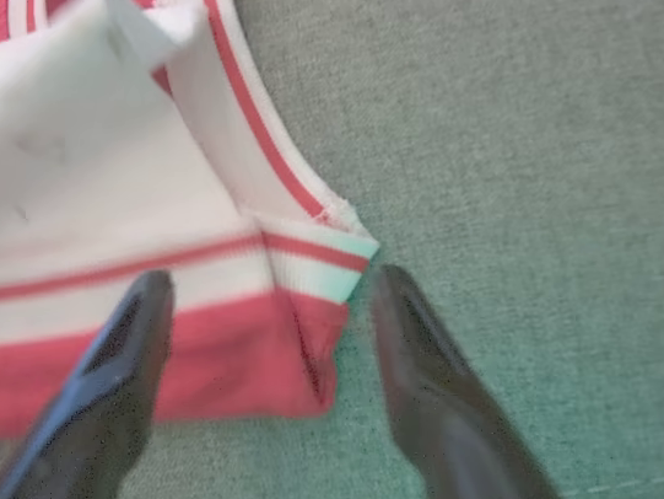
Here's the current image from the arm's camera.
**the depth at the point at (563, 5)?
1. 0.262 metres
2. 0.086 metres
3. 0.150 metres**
3

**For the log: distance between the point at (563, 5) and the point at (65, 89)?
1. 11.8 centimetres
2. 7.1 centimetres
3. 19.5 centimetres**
1

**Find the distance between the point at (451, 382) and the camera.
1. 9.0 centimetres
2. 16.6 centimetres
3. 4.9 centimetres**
1

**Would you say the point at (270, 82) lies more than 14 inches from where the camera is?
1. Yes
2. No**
2

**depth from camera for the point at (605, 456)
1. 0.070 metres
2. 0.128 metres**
2

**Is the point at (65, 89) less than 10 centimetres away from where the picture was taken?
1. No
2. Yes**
1

